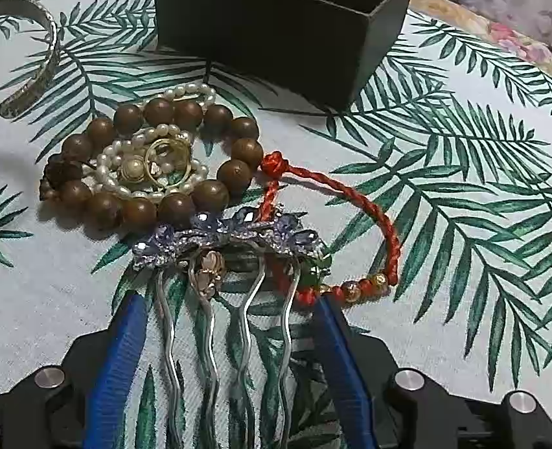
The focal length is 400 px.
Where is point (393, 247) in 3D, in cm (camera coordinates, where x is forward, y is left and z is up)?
(14.6, -4.4, -0.9)

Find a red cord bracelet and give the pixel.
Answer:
(361, 197)

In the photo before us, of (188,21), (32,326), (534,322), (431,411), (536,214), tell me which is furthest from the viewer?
(188,21)

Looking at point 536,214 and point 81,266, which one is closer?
point 81,266

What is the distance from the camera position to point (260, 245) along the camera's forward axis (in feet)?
0.427

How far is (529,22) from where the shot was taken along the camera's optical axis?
4.972ft

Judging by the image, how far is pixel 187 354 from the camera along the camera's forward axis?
0.389ft

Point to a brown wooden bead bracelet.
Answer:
(96, 214)

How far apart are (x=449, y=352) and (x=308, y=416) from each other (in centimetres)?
5.6

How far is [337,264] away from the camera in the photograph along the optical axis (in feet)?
0.475

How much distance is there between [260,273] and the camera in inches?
5.24

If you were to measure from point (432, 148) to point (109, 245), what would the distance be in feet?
0.522

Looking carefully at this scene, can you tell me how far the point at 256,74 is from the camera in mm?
207

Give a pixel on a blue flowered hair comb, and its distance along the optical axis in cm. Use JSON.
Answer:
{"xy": [239, 230], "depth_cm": 13.1}

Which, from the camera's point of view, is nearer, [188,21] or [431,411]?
[431,411]

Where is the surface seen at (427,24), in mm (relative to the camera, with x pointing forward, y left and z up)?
(294, -134, 166)

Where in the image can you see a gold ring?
[154, 162]

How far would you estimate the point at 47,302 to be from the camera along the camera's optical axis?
4.74 inches

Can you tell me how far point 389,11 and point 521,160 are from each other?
11.2cm

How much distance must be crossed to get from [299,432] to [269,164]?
0.332 feet

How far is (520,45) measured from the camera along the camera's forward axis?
3.481 feet
